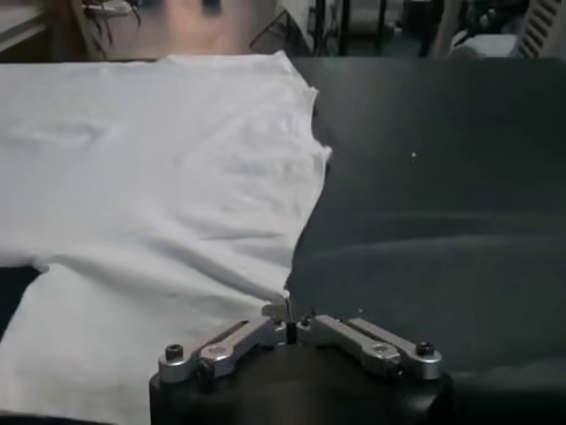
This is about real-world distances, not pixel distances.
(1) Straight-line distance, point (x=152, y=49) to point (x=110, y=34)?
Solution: 71.1 cm.
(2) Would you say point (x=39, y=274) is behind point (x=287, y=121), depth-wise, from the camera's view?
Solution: No.
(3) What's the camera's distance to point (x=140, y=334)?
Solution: 26.4 cm.
